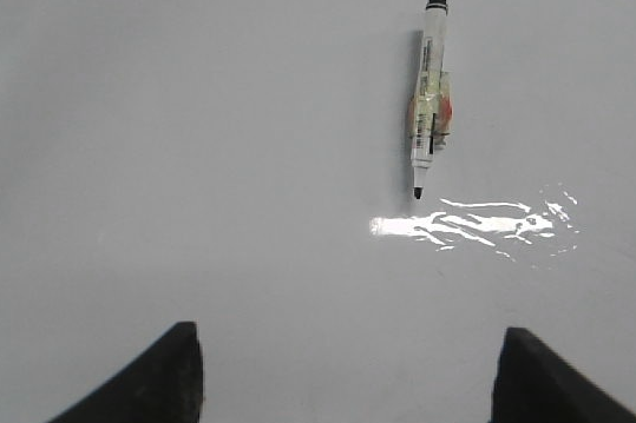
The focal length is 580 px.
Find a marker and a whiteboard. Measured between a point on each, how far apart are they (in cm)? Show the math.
Marker: at (430, 97), depth ≈ 38.9 cm
Whiteboard: at (191, 156), depth ≈ 40.6 cm
Difference in the image plane ≈ 16.8 cm
Depth difference = 40.6 - 38.9 = 1.7 cm
Total distance = √(difference in the image plane² + depth difference²) = √(16.8² + 1.7²) = 16.9 cm
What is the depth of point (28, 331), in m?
0.390
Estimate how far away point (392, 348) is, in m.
0.397
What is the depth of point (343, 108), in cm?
41.2
